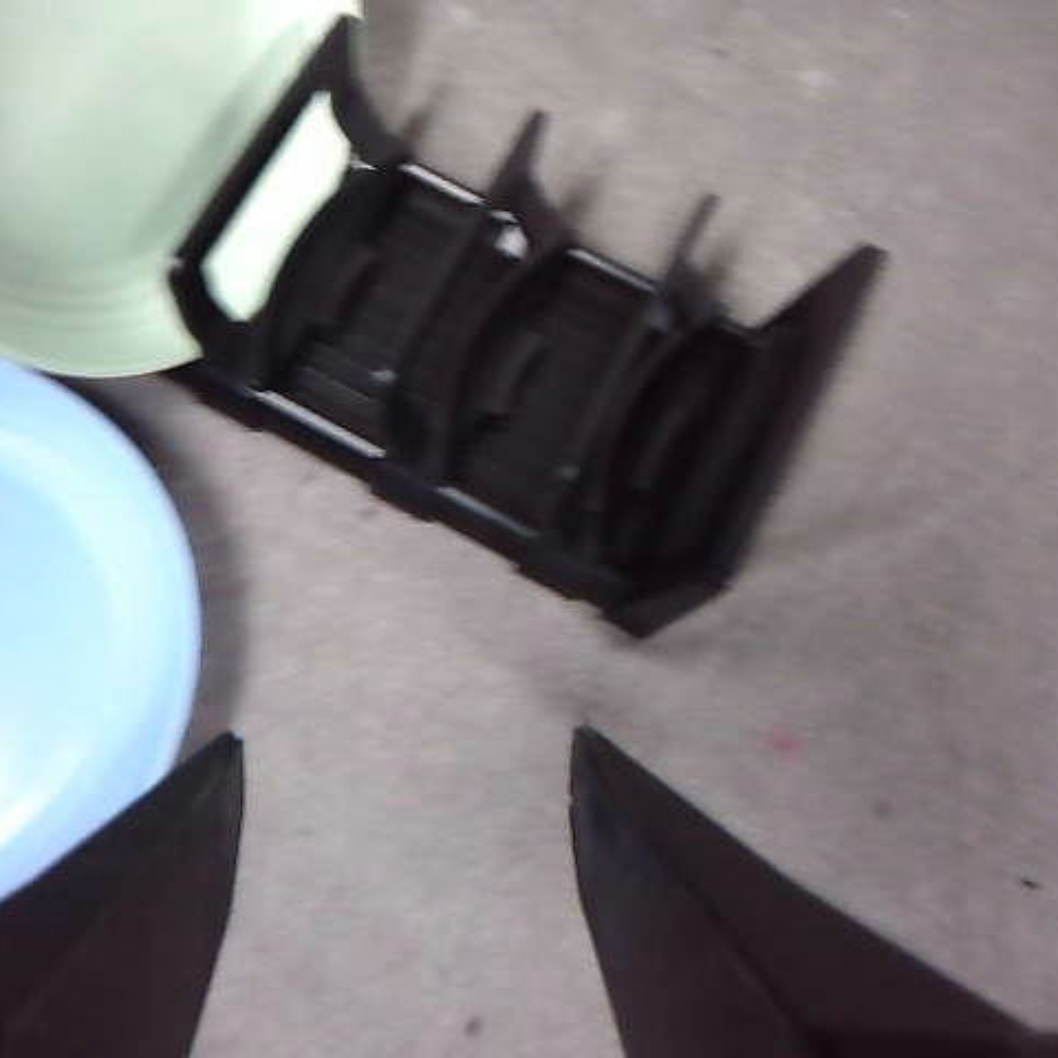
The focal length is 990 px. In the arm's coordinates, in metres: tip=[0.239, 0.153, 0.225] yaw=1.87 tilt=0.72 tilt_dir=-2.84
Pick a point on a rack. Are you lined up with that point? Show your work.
Rack: pixel (563, 397)
Where the gripper would land, going straight down: (398, 842)
Gap right in the picture ≈ 0.056 m
Gap up in the picture ≈ 0.150 m
Picture right, in the arm's axes = (cos(yaw), sin(yaw)) = (cos(1.87), sin(1.87)) = (-0.295, 0.956)
Picture up, in the arm's axes = (-sin(yaw), cos(yaw)) = (-0.956, -0.295)
Move = gap right × picture right + gap up × picture up = 0.056 × (-0.295, 0.956) + 0.150 × (-0.956, -0.295) = (-0.160, 0.009) m
New position = tip + move = (0.239, 0.153) + (-0.160, 0.009) = (0.079, 0.162) m
Length of the move = √((-0.160)² + 0.009²) = 0.160 m
Lined up (within 0.02 m)? 0.160 ≥ 0.02, so no
